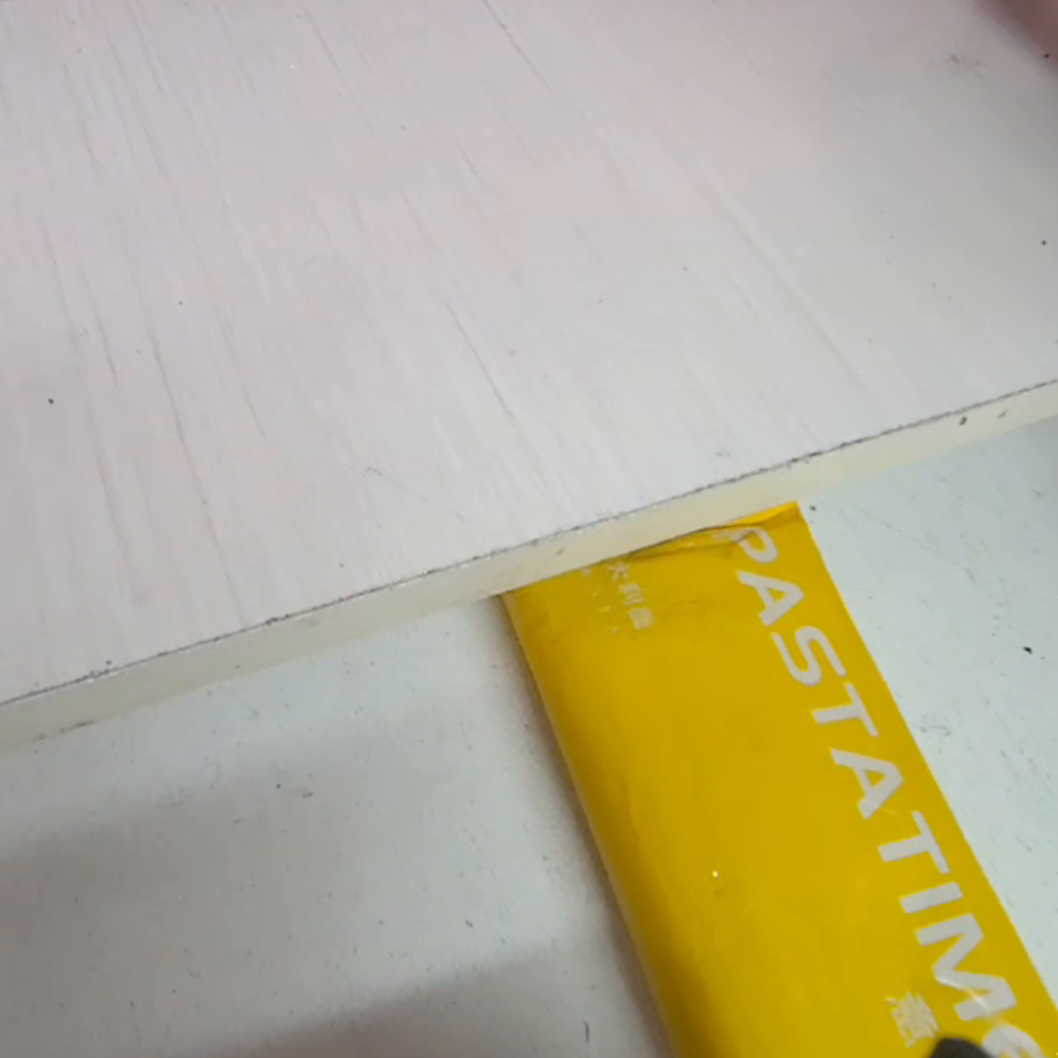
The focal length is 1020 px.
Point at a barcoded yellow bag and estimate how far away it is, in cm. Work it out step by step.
Position in the image: (812, 912)
Edges: (638, 955), (956, 825)
Size in the image = √((956 - 638)² + (955 - 825)²) = 344 px
True size ≈ 7.4 cm
Depth = focal length × true size / size in the image = 1020 × 7.4 / 344 = 21.9 cm
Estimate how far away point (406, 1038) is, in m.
0.211
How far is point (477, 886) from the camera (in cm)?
22.9
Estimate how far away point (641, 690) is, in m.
0.230
